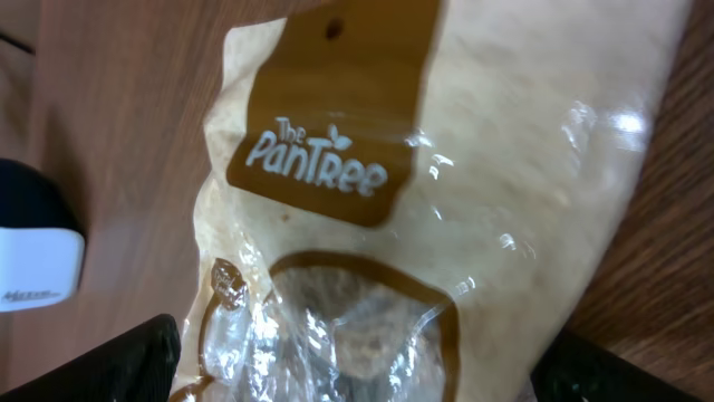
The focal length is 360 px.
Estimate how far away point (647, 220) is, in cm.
8.1
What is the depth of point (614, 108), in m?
0.080
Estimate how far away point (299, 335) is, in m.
0.112
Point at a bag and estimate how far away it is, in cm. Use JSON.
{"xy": [427, 127], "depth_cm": 9.2}
